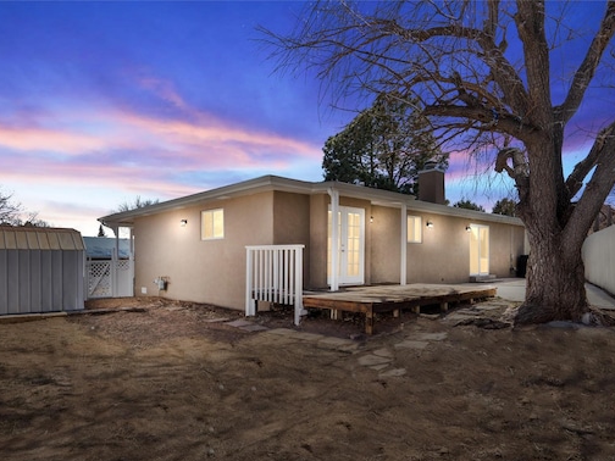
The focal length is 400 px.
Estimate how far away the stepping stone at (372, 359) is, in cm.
463.1
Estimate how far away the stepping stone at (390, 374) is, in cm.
414.8
